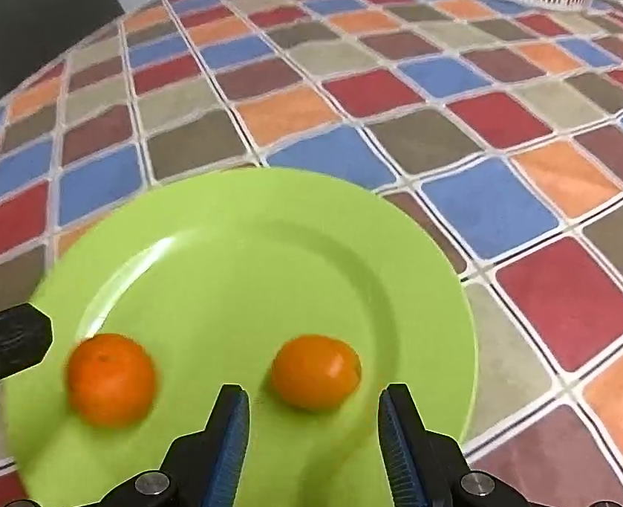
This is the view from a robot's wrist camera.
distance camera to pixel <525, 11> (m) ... 0.51
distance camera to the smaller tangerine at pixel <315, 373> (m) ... 0.17
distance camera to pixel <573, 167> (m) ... 0.28
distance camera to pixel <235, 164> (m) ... 0.30
